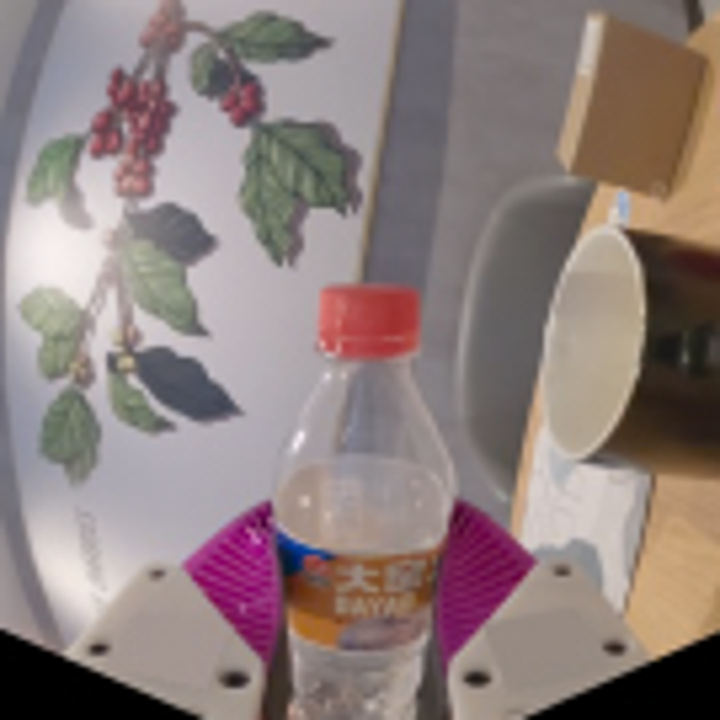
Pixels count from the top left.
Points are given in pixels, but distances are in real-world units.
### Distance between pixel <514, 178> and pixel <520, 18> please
0.491 metres

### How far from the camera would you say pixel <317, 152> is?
1.066 metres

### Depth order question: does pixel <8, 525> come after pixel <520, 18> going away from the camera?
Yes

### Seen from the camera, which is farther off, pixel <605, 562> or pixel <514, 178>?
Pixel <514, 178>

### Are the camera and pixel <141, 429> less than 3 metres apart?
Yes

